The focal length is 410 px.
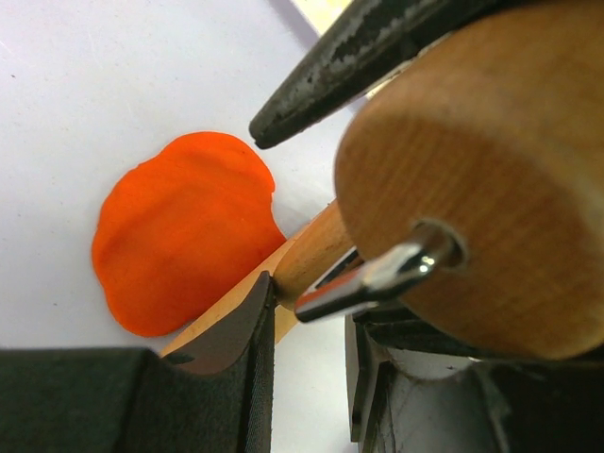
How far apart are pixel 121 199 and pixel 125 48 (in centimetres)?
7.9

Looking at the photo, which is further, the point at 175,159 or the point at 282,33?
the point at 282,33

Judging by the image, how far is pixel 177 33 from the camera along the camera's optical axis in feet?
0.713

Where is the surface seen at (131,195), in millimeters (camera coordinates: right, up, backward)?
(-77, 14, -187)

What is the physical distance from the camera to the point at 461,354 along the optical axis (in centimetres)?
7.2

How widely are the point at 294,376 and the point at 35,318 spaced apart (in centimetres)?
11.2

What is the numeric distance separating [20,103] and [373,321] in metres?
0.182

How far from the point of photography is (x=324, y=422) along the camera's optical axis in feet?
0.638

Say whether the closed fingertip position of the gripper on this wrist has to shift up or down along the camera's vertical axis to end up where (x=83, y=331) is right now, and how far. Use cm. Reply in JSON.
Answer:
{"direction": "down", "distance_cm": 2.4}

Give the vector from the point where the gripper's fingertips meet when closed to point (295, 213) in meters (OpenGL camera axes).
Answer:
(-0.009, 0.026, -0.066)

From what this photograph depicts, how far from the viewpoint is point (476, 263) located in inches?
1.87

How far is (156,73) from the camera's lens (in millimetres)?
208

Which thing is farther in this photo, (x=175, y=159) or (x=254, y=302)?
(x=175, y=159)

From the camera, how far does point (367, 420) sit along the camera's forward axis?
8.7cm

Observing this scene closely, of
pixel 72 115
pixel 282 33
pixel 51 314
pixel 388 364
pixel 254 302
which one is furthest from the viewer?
pixel 282 33

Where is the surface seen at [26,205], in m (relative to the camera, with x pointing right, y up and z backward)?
(-0.114, 0.009, -0.173)

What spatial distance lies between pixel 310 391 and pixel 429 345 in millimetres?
132

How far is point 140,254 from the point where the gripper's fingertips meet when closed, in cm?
8.4

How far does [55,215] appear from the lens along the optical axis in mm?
176

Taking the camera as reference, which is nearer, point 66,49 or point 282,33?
point 66,49

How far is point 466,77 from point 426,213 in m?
0.016

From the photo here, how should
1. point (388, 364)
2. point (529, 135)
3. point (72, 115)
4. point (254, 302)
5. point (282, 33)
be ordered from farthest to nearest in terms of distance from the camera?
1. point (282, 33)
2. point (72, 115)
3. point (254, 302)
4. point (388, 364)
5. point (529, 135)

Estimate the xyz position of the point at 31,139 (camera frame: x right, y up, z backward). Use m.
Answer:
(-0.117, 0.038, -0.180)

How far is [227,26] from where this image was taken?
230 mm

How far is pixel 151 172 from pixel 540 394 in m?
0.188

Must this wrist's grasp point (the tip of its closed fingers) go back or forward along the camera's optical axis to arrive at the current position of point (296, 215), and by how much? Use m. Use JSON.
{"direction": "forward", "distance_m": 0.066}

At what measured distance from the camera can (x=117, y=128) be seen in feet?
0.635
